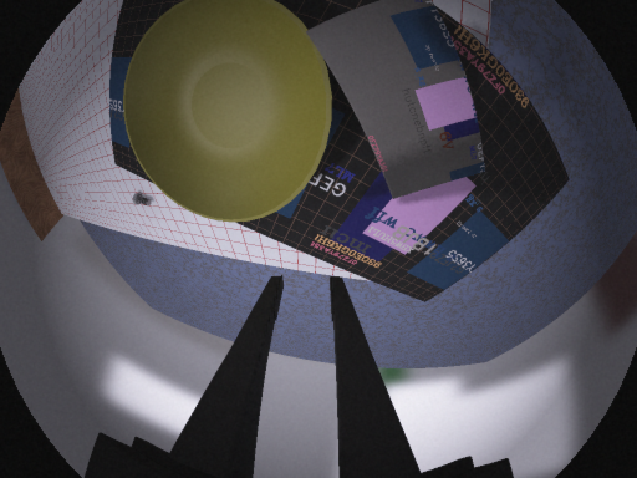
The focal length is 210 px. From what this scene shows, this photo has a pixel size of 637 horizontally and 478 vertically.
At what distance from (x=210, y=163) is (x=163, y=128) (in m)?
0.06

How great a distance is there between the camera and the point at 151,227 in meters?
0.28

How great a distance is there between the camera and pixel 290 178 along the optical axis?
0.15 metres

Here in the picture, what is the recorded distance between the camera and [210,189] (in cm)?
17.4

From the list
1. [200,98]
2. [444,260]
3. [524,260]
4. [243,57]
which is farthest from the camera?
[524,260]

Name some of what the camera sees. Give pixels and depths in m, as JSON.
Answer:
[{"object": "bolt", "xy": [139, 198], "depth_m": 0.221}, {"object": "box", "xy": [404, 91], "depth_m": 0.058}, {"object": "bowl", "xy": [228, 107], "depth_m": 0.137}]

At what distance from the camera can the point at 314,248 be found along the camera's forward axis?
0.24 metres

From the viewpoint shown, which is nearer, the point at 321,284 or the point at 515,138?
the point at 515,138

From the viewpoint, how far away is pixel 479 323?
1.93 metres

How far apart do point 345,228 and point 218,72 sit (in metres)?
0.19

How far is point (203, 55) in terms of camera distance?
101 millimetres

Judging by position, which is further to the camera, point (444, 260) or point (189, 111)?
point (444, 260)

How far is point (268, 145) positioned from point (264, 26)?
96mm

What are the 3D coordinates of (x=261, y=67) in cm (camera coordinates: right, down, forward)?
(-4.1, -12.5, 11.3)

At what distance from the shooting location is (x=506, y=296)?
4.937ft

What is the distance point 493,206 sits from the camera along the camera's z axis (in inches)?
6.25

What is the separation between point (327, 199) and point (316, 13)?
0.531 ft

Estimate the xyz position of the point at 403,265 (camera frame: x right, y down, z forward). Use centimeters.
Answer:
(10.4, 3.3, 24.0)
